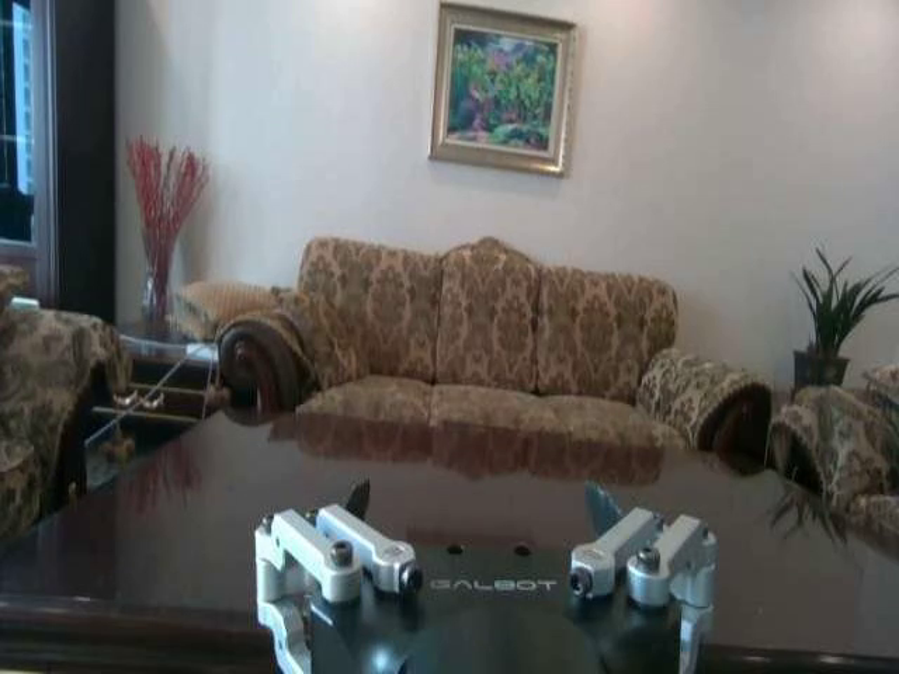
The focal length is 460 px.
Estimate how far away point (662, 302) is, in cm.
248.2
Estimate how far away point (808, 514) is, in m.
1.115
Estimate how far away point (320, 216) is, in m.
2.719
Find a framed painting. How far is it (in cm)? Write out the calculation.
Location: (503, 83)
Edge pixels: (436, 84), (570, 94)
Span in pixels = sqrt((570 - 436)**2 + (94 - 84)**2) = 134 px
True span ~ 78.9 cm
Depth = focal length * true span / span in pixels = 460 * 78.9 / 134 = 270.9 cm
